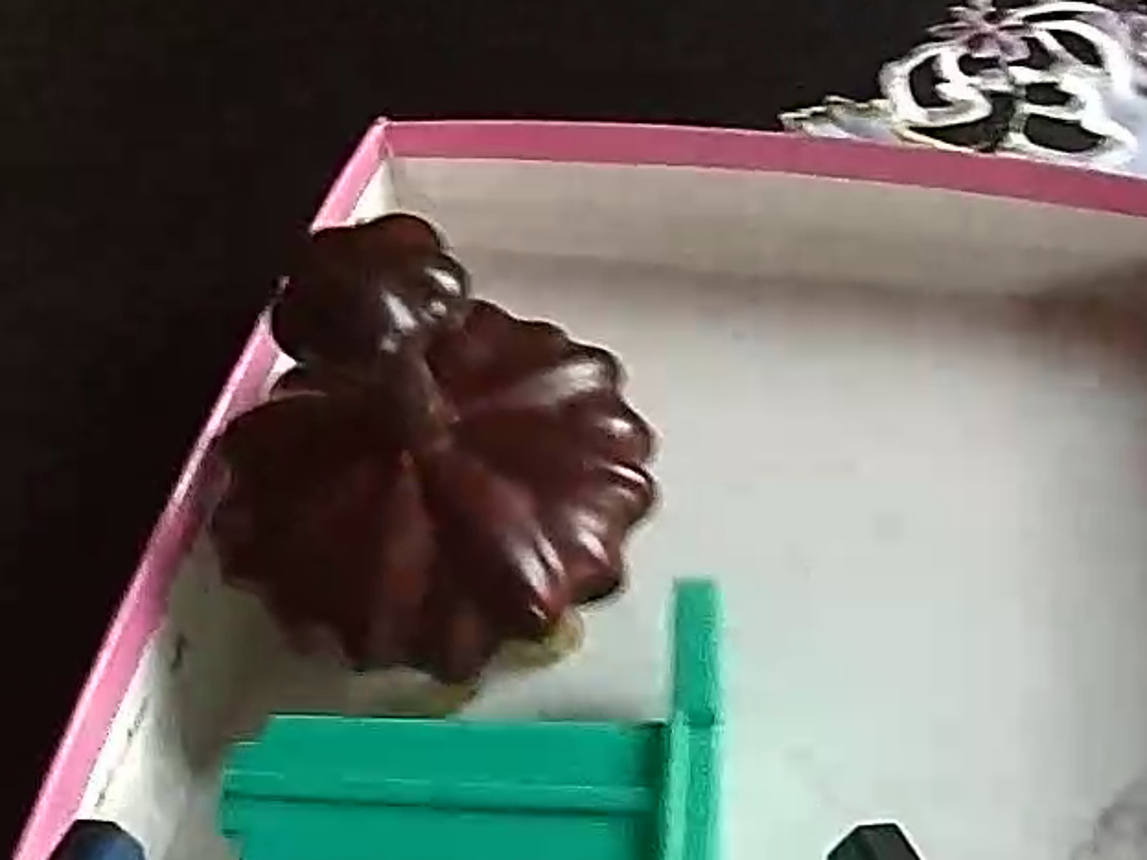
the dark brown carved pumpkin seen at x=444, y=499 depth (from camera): 15 centimeters
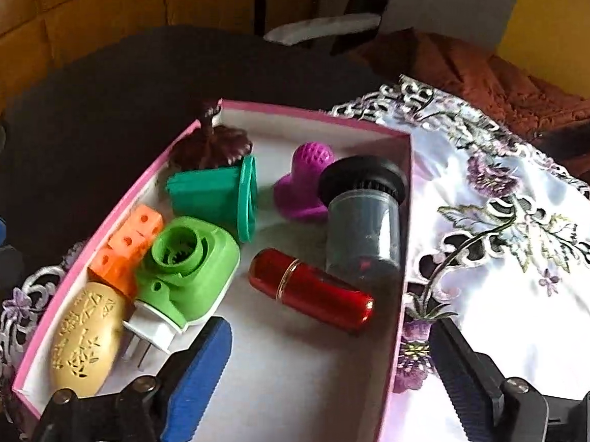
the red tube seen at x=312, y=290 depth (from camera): 16 centimeters
